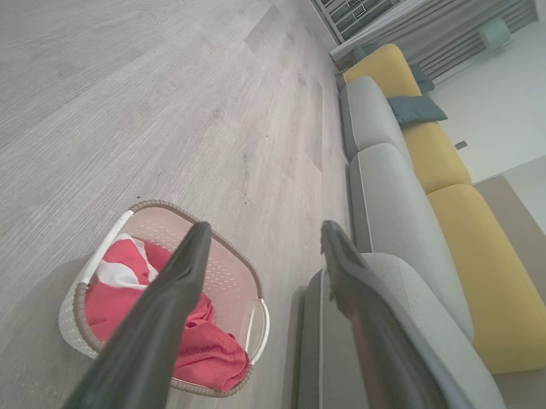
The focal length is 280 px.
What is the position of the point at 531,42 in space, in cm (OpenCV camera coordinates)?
(303.6, -190.5, 301.8)

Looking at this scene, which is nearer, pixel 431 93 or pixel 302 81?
pixel 302 81

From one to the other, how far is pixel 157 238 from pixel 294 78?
1720 millimetres

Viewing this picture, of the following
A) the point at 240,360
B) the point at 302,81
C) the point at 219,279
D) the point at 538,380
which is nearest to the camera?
the point at 240,360

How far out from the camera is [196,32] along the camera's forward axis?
1071 millimetres

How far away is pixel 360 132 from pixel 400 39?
2308 millimetres

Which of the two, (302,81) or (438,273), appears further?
(302,81)

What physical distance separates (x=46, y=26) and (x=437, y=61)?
4.296 meters

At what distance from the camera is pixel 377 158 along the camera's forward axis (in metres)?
1.777

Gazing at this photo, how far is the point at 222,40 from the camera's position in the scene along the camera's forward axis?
1.222 metres

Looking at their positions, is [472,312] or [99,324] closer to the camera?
[99,324]

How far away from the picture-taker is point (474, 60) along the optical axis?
3454 mm

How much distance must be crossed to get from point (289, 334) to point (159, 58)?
36.16 inches

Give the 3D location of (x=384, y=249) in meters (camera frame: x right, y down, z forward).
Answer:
(0.514, 0.209, 1.284)

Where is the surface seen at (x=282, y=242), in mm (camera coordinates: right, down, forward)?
(30, 133, 967)

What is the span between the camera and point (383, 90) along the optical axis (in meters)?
2.915

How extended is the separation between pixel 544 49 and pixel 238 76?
12.206ft

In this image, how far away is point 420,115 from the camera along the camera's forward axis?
2648 mm

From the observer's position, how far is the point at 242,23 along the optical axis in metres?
1.532

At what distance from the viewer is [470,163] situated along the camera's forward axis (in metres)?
2.471

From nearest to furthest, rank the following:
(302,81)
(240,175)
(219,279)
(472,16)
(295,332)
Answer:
(219,279) → (295,332) → (240,175) → (302,81) → (472,16)

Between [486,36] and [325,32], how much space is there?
6.425 ft

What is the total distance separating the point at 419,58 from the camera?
11.706 ft
